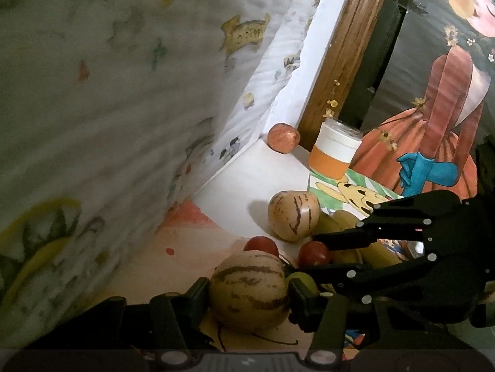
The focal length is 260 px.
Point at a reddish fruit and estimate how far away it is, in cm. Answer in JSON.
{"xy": [258, 243], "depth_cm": 19.8}
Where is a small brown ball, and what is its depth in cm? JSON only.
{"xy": [283, 138], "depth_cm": 47.5}
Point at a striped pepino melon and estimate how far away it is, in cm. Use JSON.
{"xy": [247, 290], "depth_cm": 12.5}
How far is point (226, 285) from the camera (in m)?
0.13
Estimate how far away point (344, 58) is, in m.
0.43
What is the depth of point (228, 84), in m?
0.13
